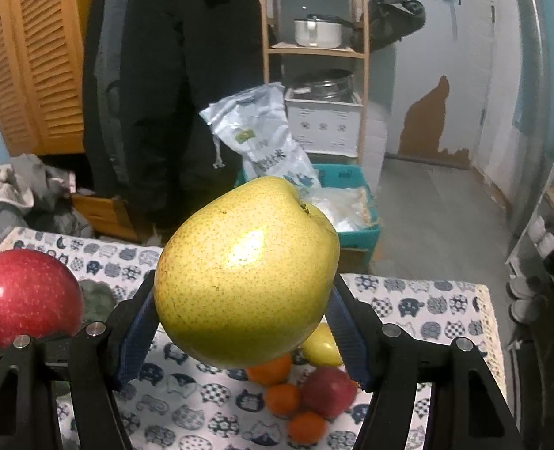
**Is the counter near [189, 420] in front of the yellow pear near [246, 274], as seen from the camera? (Y/N)**
N

**Next: the point at [305, 262] or the point at [104, 54], which is closer to the camera?**
the point at [305, 262]

**i need the depth for the point at [197, 437]
(Unit: centimetres)**
26.5 centimeters

**What's the depth to the point at [124, 60] (centimetres)?**
48.0 centimeters

